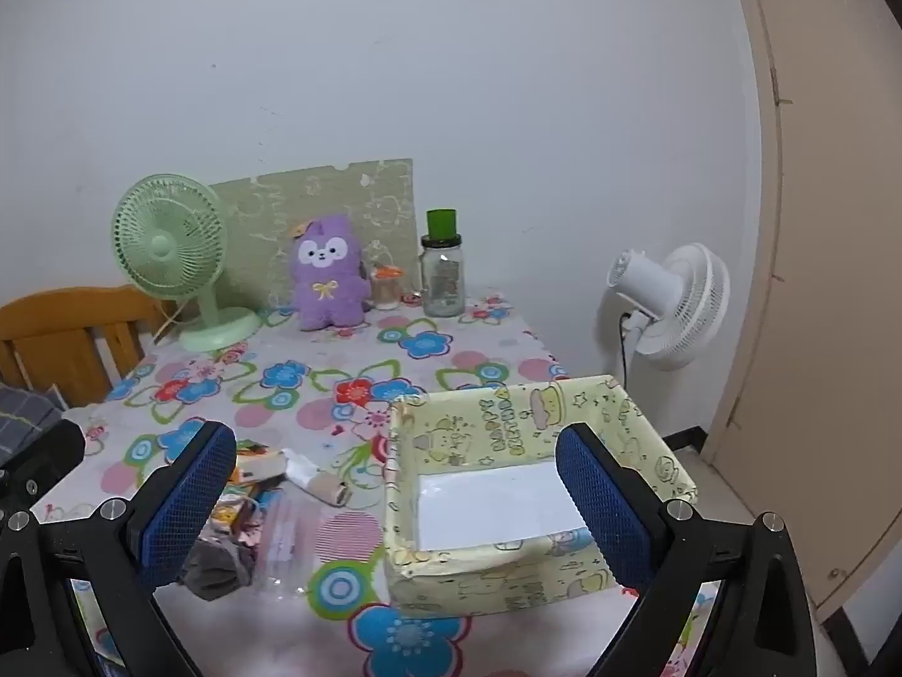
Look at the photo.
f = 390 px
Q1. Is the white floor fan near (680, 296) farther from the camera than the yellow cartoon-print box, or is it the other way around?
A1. The white floor fan

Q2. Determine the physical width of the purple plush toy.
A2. 13 centimeters

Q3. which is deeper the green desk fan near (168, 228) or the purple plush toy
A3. The purple plush toy

